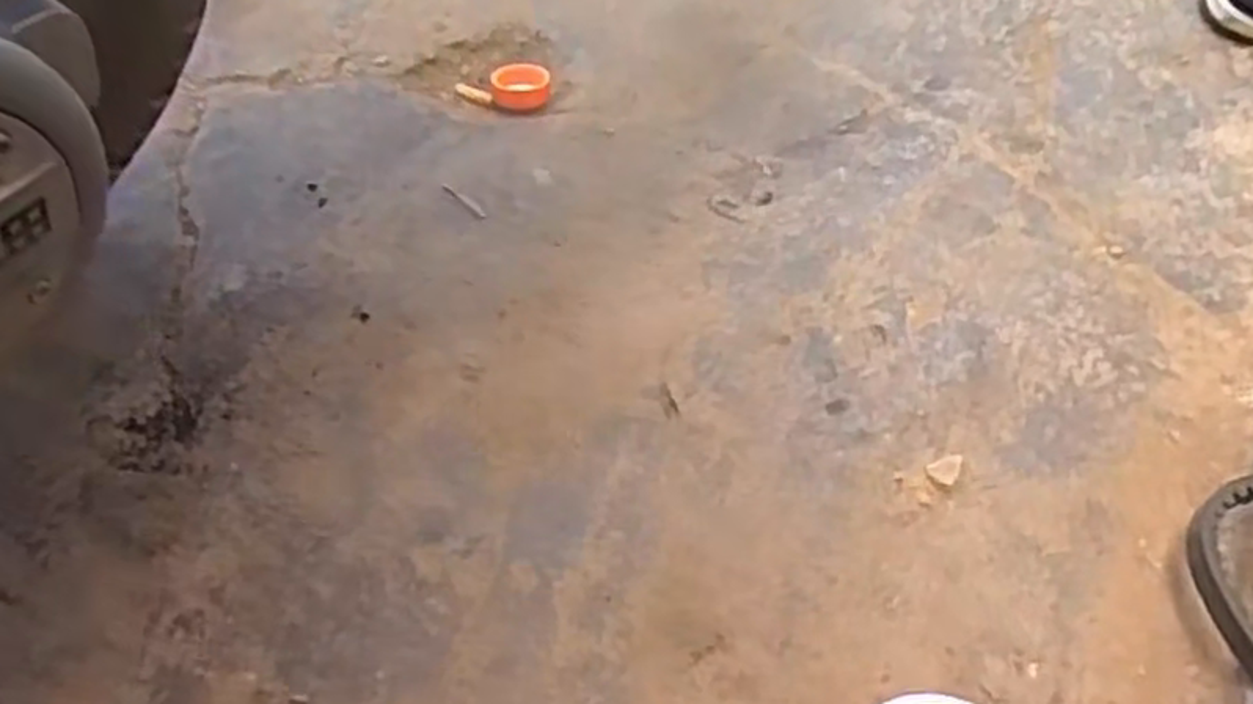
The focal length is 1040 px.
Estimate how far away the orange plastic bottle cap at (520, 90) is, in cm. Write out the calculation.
Edges: (490, 87), (551, 87)
True size: about 4.4 cm
Size in pixels = 551 - 490 = 61 px
Depth = focal length * true size / size in pixels = 1040 * 4.4 / 61 = 75.0 cm
